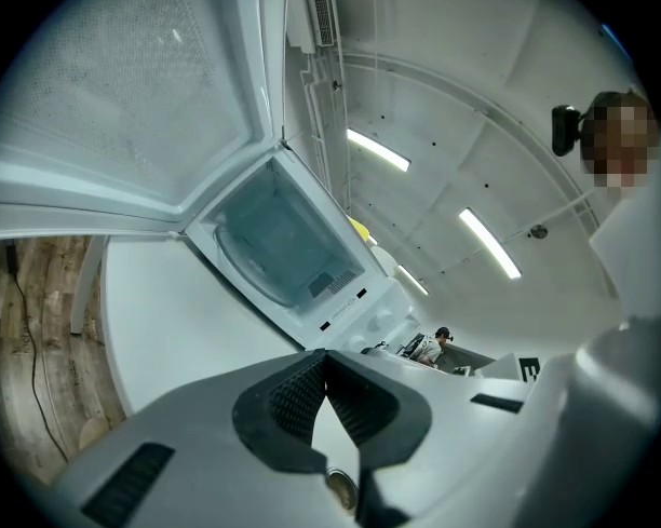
What's the camera's distance to pixel (381, 211)? Roughly is fine. Reply in plain English.

Approximately 15 feet.

What distance is there between pixel (420, 225) and pixel (381, 211)? Roughly is fine. Reply in plain English.

4 feet

Next, the distance between pixel (360, 213) and pixel (291, 129). Roughly is fine. Reply in plain English.

roughly 11 feet

Depth to pixel (420, 225), please. Roughly is fine. Reply in plain English.

12 feet.

i need the depth for pixel (360, 213)
Roughly is fine. Reply in plain English.

That's 18 feet.

Between pixel (422, 254) and pixel (259, 159), which is further from where the shot was taken? Reply in plain English.

Probably pixel (422, 254).

Depth of pixel (291, 129) from the viewer? Roughly is fine. Reply in plain English.

Roughly 9 feet.

